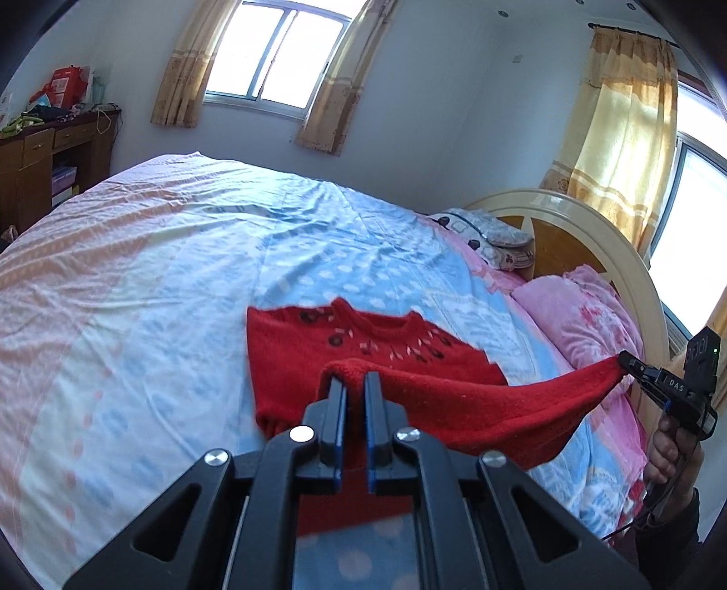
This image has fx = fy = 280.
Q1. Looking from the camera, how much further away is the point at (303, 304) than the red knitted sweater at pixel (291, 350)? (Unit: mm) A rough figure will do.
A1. 111

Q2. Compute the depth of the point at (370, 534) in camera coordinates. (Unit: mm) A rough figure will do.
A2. 184

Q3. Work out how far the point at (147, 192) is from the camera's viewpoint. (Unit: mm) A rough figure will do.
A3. 516

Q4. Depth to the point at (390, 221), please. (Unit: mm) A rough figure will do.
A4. 1085

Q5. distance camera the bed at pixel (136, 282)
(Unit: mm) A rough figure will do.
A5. 313

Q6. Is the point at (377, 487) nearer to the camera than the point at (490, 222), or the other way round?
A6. point at (377, 487)

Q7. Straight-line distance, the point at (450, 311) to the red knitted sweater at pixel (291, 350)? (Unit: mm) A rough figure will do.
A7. 411

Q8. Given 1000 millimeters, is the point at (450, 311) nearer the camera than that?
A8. yes

